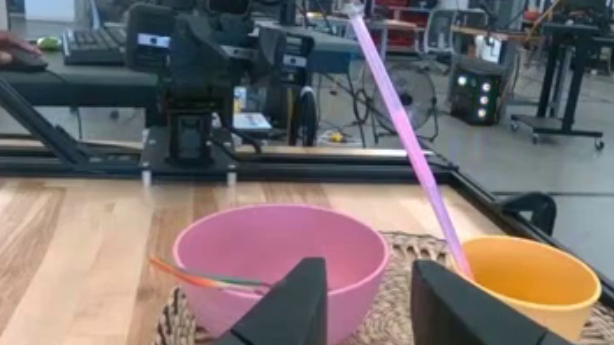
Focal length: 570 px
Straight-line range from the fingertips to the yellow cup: 269 millimetres.
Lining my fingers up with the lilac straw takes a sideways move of 50 millimetres right.
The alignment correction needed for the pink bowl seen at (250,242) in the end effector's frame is 65 millimetres left and 152 millimetres down.
